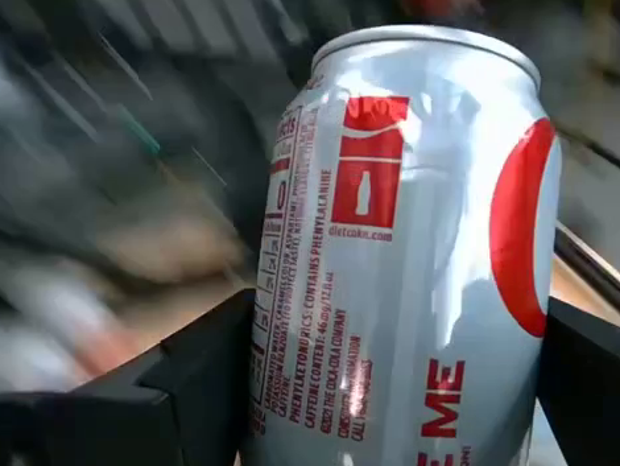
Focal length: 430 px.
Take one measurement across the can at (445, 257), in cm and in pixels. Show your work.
Real span ≈ 5.6 cm
Opposite edges: (263, 241), (549, 267)
Span in pixels = √((549 − 263)² + (267 − 241)²) = 287 px
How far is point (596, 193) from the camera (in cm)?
205.9
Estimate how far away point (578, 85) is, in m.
3.083
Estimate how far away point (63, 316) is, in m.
0.471
